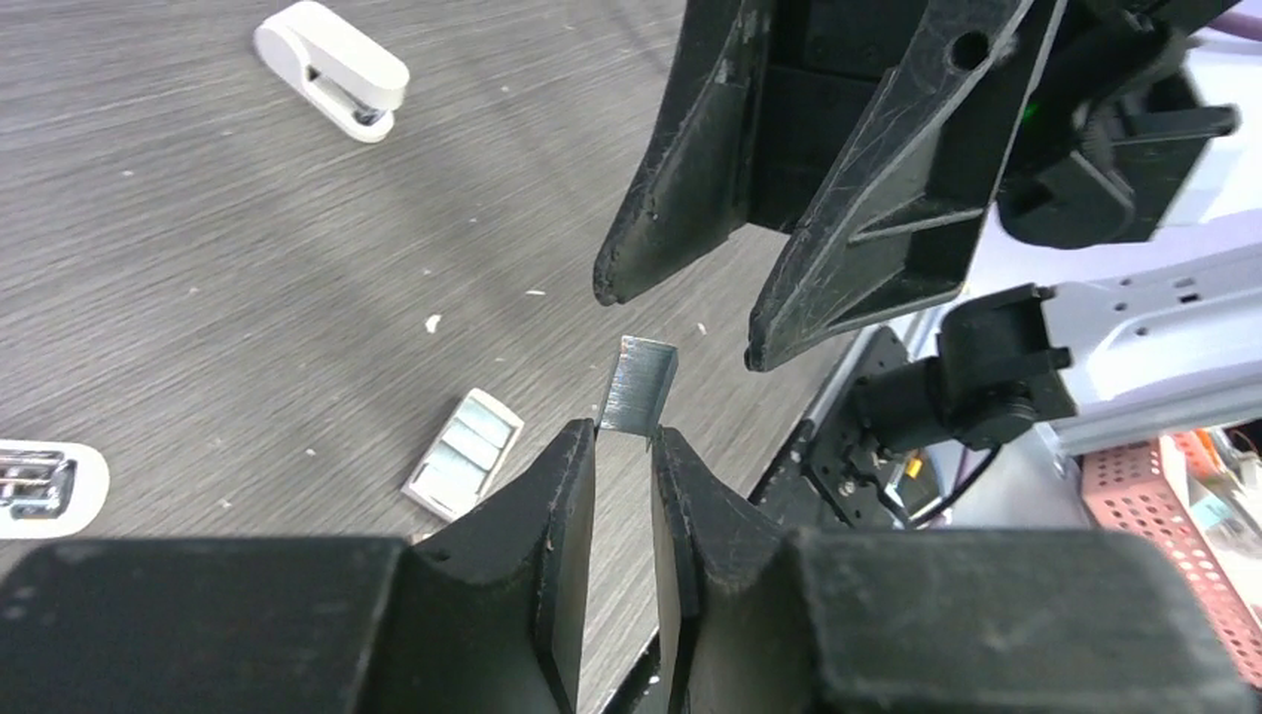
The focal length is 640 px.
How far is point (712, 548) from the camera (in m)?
0.077
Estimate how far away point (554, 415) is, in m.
0.335
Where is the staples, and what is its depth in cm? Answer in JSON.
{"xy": [639, 384], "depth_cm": 13.8}
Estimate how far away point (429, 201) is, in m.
0.334
